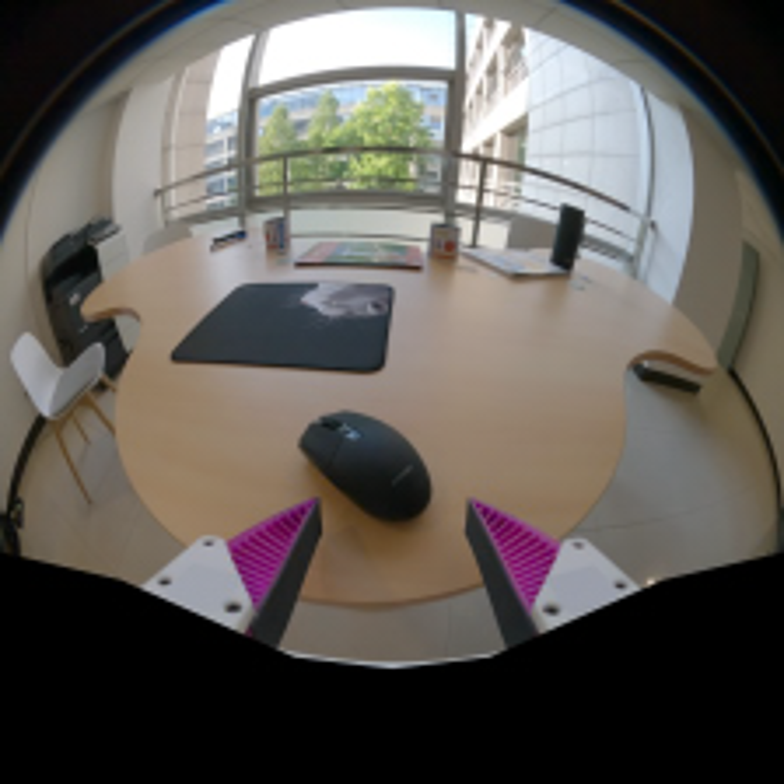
**How wide do my fingers need to spread to hold the dark mouse? Round it.**
approx. 5 cm

